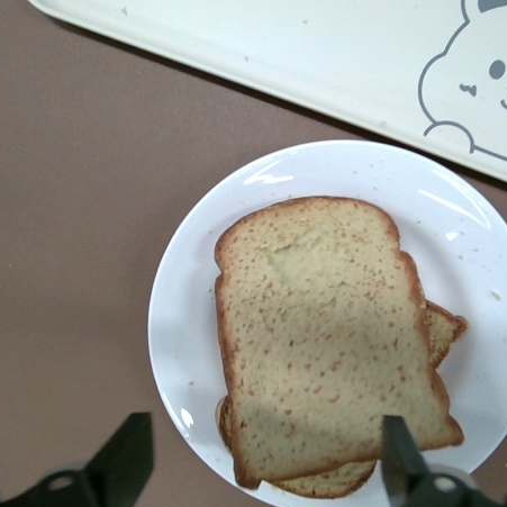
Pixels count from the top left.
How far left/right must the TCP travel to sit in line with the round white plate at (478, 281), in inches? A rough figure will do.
right 5in
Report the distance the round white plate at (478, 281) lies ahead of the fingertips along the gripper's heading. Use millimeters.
93mm
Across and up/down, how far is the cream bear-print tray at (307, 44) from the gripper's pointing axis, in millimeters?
right 17mm, up 184mm
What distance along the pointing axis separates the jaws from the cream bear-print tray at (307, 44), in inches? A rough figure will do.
5in
